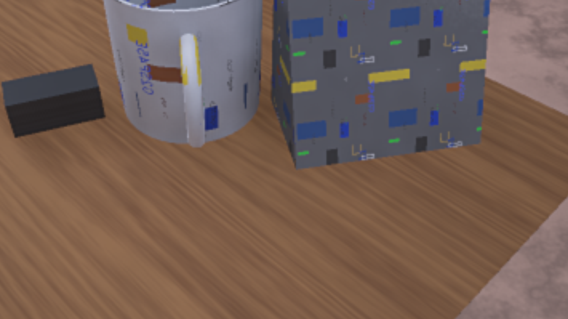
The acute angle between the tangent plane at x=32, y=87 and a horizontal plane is 0°.
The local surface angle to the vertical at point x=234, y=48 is 0°.
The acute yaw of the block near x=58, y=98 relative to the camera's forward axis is 66°.
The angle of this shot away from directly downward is 47°.
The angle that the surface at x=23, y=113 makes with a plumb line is 0°.
